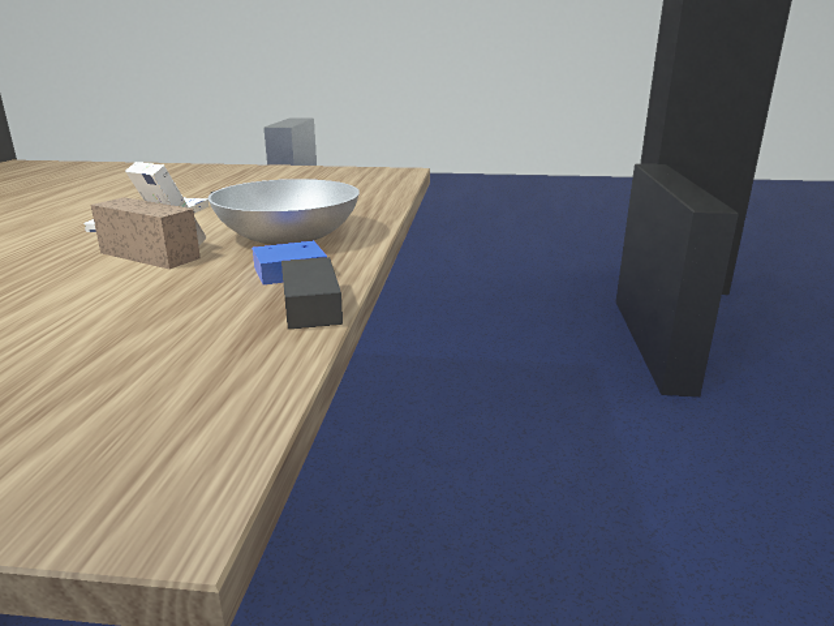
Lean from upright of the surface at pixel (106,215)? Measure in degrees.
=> 1
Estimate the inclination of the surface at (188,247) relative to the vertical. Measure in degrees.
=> 0
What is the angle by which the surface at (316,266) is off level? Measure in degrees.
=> 0
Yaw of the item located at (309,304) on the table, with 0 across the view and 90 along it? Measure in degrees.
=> 77
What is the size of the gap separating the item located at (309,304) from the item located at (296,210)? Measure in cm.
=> 9.9
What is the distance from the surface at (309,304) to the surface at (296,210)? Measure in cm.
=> 19.4
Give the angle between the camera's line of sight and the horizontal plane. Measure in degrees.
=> 23
